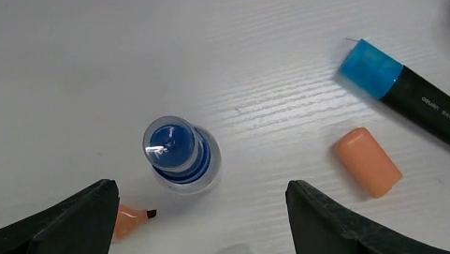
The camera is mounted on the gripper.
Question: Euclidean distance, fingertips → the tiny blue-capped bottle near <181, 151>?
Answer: Something like 3.7 centimetres.

